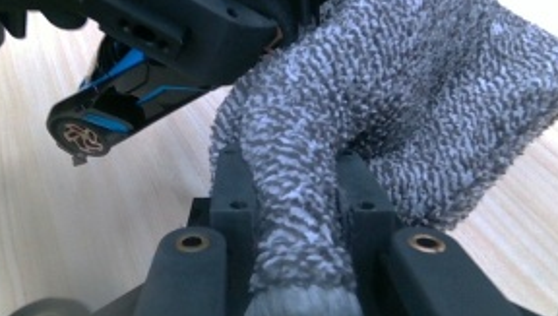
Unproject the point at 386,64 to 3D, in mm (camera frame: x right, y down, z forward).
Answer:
(24, -21, 96)

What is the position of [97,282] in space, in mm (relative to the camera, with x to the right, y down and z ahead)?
(-89, 61, 202)

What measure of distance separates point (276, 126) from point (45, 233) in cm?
18.8

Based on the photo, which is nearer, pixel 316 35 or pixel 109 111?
pixel 316 35

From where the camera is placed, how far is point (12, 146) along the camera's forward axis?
0.260 metres

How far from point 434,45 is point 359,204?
0.162 feet

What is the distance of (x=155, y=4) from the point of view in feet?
0.315

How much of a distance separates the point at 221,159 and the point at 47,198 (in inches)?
7.43

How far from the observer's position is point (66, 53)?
31.7 cm

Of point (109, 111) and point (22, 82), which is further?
point (22, 82)

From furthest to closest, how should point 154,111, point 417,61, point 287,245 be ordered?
point 154,111
point 417,61
point 287,245

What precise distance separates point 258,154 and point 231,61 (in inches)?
1.19

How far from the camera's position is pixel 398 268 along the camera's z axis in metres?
0.070

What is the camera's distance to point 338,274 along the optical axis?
2.92 inches

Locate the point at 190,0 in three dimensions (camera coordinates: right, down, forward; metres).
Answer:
(-0.020, -0.036, 0.094)

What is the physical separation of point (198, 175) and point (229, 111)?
141mm

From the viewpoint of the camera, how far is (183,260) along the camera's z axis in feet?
0.217

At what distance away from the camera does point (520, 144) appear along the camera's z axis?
0.114m

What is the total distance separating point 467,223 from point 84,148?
0.588 feet

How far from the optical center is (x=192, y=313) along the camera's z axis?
0.055m

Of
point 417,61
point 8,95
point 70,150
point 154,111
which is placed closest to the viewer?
point 417,61

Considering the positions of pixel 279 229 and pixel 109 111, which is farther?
pixel 109 111

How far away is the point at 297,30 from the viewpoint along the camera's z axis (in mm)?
95
